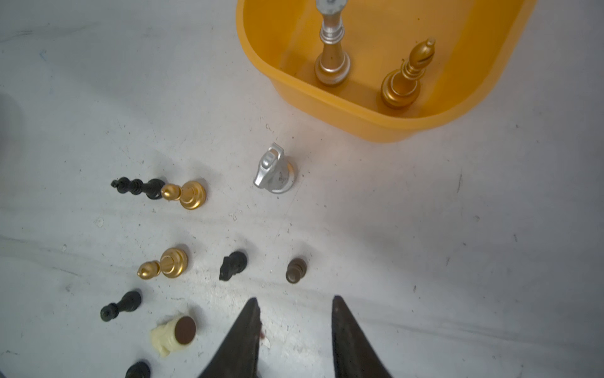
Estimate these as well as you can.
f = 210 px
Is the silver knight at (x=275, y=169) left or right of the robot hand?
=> left
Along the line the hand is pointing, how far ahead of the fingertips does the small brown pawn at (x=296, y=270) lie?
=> 5.3cm
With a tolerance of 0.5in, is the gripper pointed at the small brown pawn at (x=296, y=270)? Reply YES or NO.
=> NO
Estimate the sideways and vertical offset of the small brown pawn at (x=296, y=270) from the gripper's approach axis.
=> right by 0.1cm and down by 3.2cm
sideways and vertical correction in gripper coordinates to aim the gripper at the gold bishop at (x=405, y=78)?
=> right by 8.0cm and up by 8.6cm
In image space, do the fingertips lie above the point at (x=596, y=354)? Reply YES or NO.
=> YES
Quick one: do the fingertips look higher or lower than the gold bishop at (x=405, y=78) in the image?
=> lower
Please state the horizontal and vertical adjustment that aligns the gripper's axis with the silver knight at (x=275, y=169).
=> left by 1.4cm and up by 3.3cm
